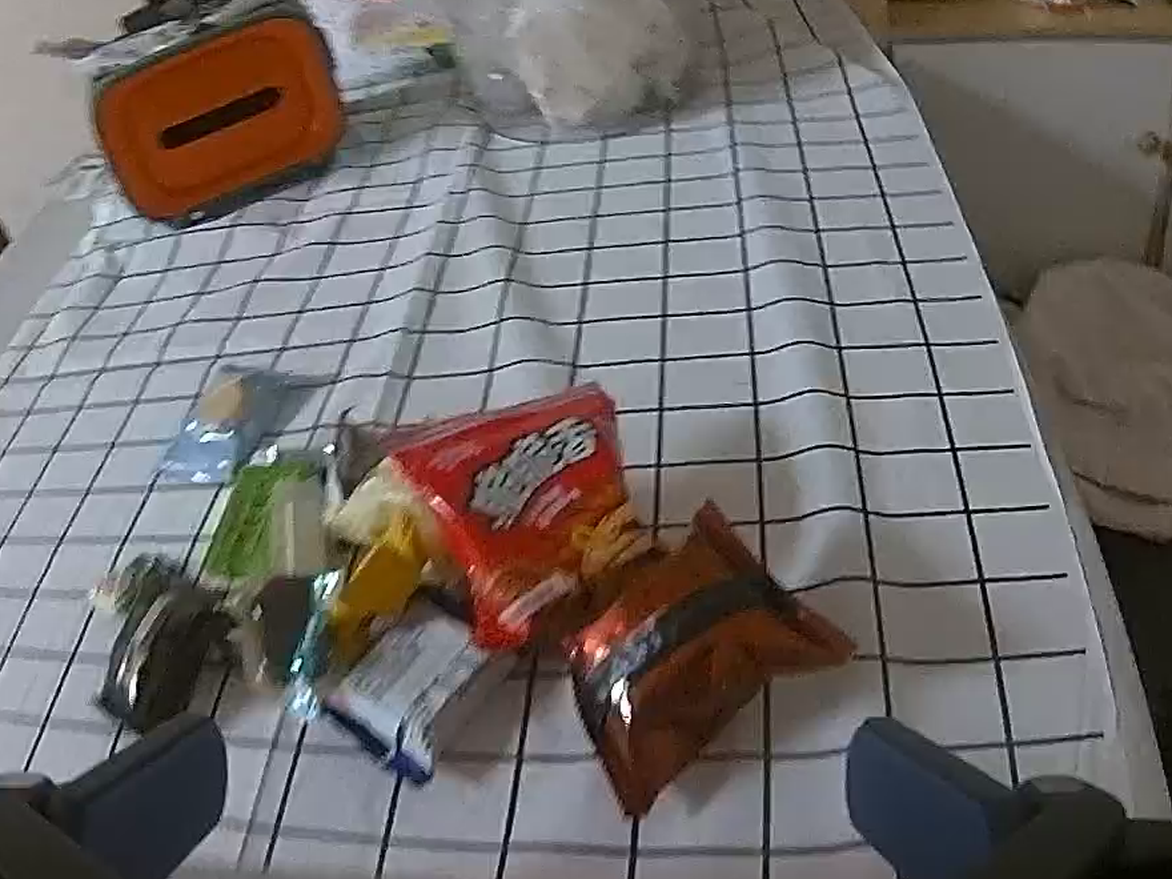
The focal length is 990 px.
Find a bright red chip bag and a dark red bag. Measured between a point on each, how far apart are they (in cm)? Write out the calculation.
Bright red chip bag: pixel (537, 505), depth ≈ 39.7 cm
Dark red bag: pixel (681, 638), depth ≈ 33.6 cm
Gap in the image plane ≈ 6.7 cm
Depth gap = 39.7 − 33.6 = 6.1 cm
Total distance = √(gap in the image plane² + depth gap²) = √(6.7² + 6.1²) = 9.1 cm
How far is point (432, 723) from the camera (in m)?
0.37
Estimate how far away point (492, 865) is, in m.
0.34
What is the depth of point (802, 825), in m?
0.33
